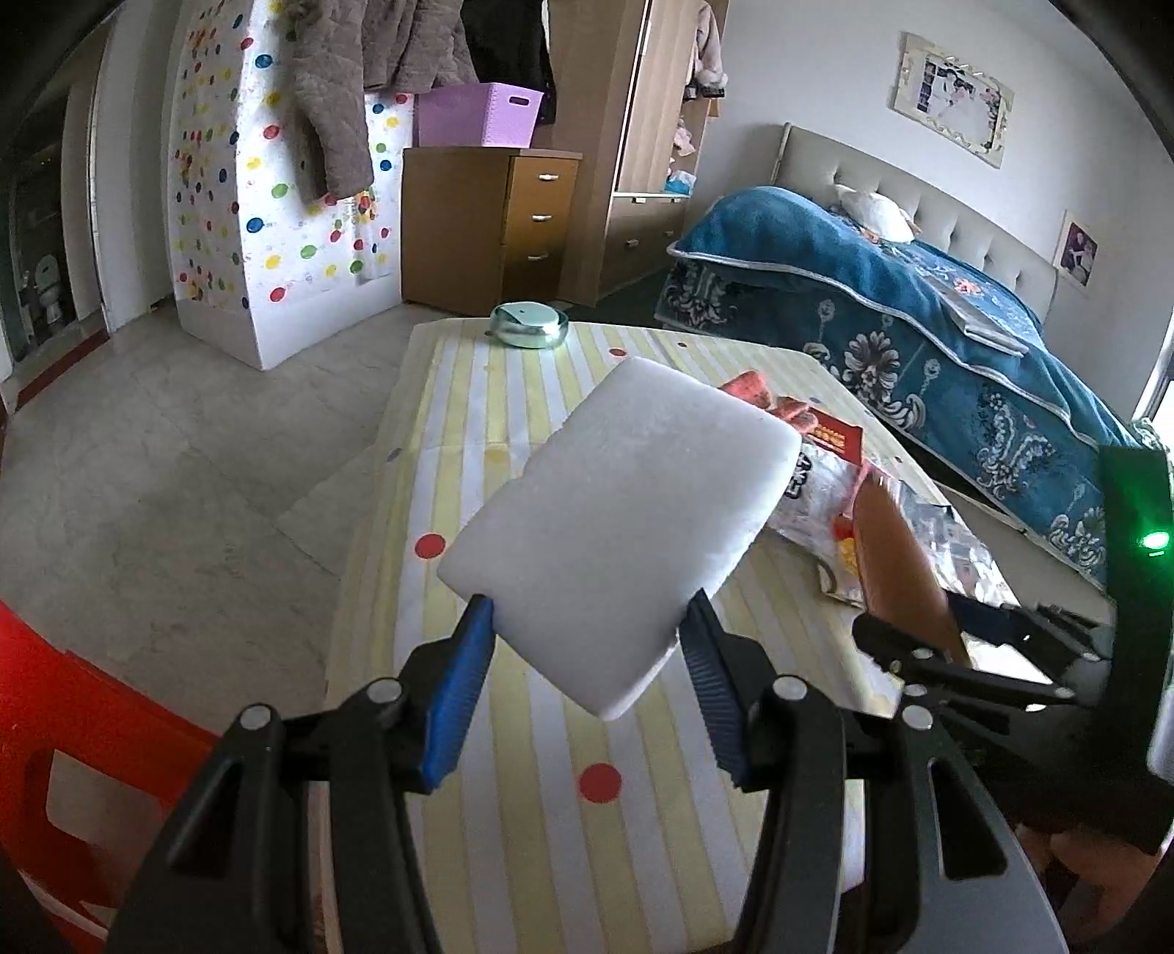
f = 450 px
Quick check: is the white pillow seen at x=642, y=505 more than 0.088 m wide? nope
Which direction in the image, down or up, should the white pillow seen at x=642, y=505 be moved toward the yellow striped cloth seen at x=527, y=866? down
